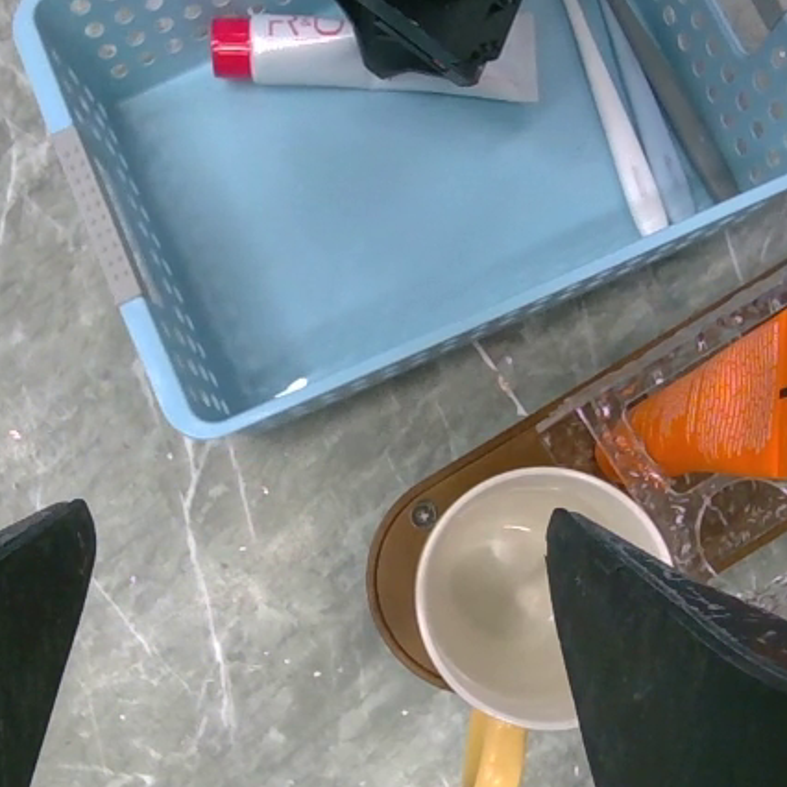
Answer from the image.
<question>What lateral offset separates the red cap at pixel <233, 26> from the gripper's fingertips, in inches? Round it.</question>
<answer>About 2in left.</answer>
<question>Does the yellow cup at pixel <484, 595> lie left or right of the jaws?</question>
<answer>The answer is right.</answer>
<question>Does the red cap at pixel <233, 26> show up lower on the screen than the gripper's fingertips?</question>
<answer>No.</answer>
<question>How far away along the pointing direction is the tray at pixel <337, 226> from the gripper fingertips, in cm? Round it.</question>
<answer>25cm forward.</answer>
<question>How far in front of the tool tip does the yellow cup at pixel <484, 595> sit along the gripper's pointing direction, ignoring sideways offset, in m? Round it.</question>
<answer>0.08m forward.</answer>
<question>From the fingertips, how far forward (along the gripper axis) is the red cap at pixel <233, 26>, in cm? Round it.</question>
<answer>32cm ahead.</answer>
